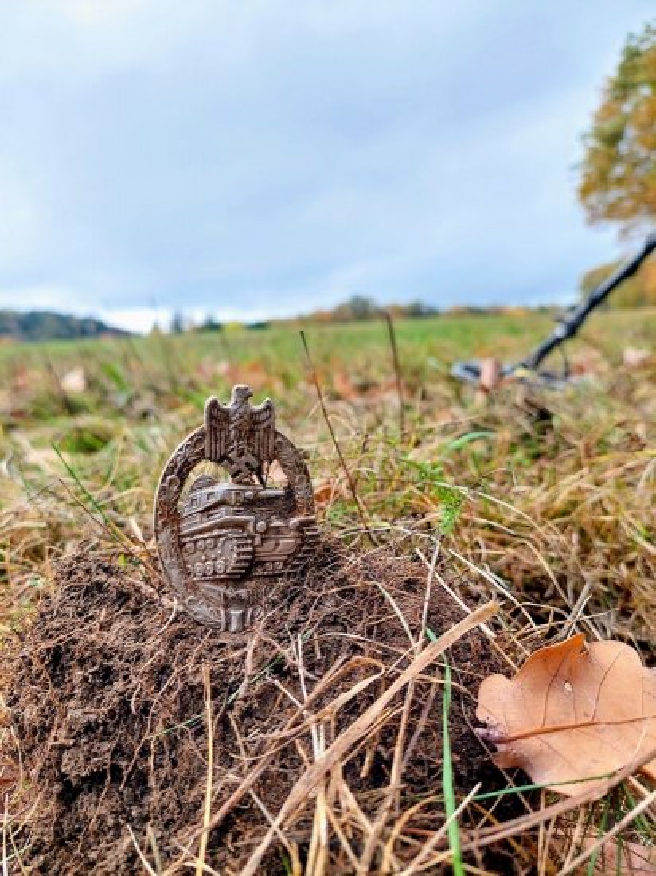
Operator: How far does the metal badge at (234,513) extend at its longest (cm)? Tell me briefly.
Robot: At its longest, the metal badge at (234,513) measures roughly 5.9 cm.
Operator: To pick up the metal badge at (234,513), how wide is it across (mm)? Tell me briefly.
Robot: To fit around the metal badge at (234,513), the fingers should spread 39 mm.
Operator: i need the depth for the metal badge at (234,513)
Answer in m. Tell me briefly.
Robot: Looking through the camera, the metal badge at (234,513) is about 0.276 m away.
